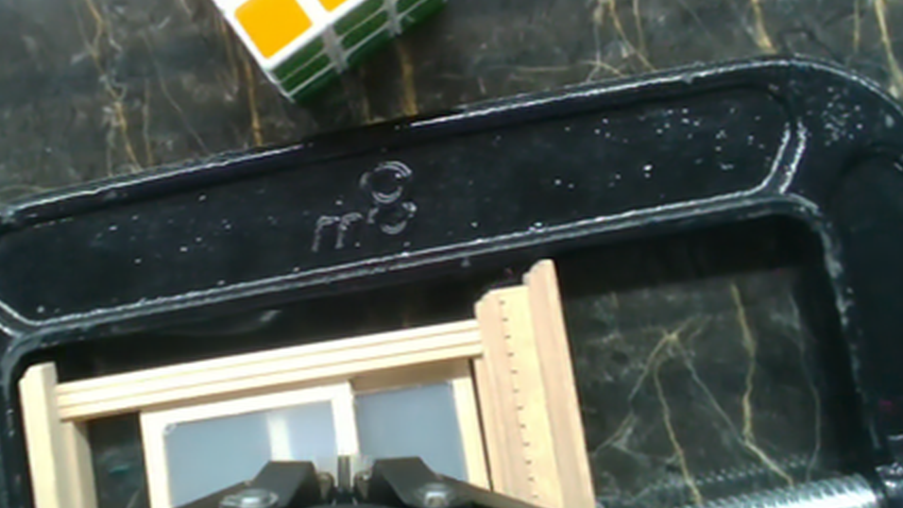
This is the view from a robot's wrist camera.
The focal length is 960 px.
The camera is 273 millimeters above the tabletop.
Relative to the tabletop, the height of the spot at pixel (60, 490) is 23 millimeters.
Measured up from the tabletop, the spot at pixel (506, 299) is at 19 millimeters.
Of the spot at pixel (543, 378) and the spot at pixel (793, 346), the spot at pixel (543, 378) is higher.
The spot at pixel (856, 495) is 19 millimeters above the tabletop.
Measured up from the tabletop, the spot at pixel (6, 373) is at 19 millimeters.
